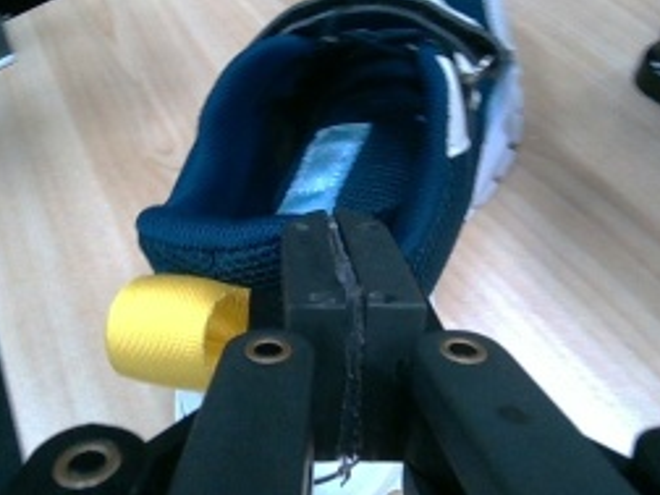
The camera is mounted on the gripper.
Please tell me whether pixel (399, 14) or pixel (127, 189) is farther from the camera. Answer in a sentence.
In terms of distance to the camera, between pixel (399, 14) and pixel (127, 189) the larger belongs to pixel (127, 189).
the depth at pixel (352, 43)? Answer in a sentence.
Seen from the camera, pixel (352, 43) lies at a depth of 7.4 inches.
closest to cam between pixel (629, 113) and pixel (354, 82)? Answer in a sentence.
Between pixel (629, 113) and pixel (354, 82), the lens is nearest to pixel (354, 82).
